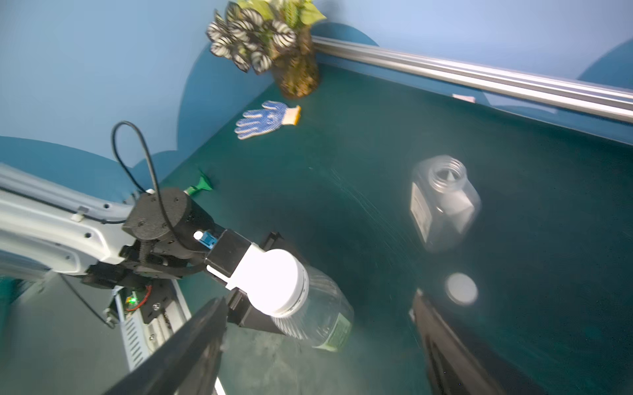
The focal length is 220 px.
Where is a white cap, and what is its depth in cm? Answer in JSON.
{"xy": [277, 284], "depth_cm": 14.7}
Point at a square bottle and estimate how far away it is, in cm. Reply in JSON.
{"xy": [443, 201], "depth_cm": 27.0}
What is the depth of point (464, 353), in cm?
6.9
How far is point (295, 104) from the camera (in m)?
0.722
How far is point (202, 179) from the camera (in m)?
0.625
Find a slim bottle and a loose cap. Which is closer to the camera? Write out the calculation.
Slim bottle: at (325, 321), depth ≈ 18.5 cm
Loose cap: at (462, 289), depth ≈ 32.8 cm
Depths: 18.5 < 32.8
Answer: slim bottle
